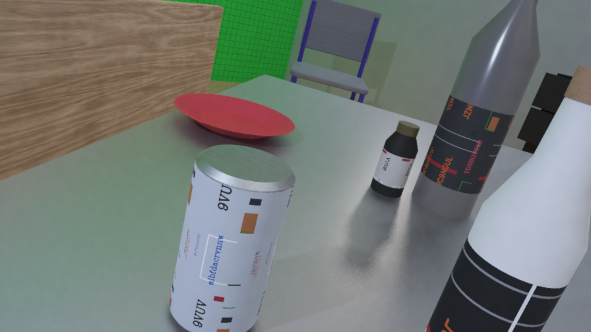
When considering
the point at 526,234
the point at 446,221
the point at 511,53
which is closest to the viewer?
the point at 526,234

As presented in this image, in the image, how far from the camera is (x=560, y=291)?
252 mm

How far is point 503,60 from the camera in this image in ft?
1.77

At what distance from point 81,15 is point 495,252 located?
0.69 metres

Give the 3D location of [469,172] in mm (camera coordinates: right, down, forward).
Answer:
(232, 8, 589)

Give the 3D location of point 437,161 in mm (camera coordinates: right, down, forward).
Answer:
(195, -7, 606)

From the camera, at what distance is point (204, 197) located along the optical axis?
26.8cm

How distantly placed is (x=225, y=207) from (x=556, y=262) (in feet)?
0.61

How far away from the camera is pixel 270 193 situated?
26.5 cm

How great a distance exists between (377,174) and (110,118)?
1.765 ft

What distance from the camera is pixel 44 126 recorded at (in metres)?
0.69

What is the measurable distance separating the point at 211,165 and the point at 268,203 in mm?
42

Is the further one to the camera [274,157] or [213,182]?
[274,157]

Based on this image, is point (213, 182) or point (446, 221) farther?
point (446, 221)

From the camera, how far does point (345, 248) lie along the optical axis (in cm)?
46.3

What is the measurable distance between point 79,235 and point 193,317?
0.473 feet

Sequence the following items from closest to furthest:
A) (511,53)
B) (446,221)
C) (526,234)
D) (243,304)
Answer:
(526,234) < (243,304) < (511,53) < (446,221)

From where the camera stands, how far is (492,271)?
0.26m

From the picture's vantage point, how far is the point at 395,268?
17.76 inches

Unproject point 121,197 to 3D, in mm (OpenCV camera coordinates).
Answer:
(-176, 32, 445)

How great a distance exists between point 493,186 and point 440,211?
0.24 m

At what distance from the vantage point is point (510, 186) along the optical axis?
25.7 centimetres

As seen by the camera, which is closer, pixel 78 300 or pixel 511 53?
pixel 78 300
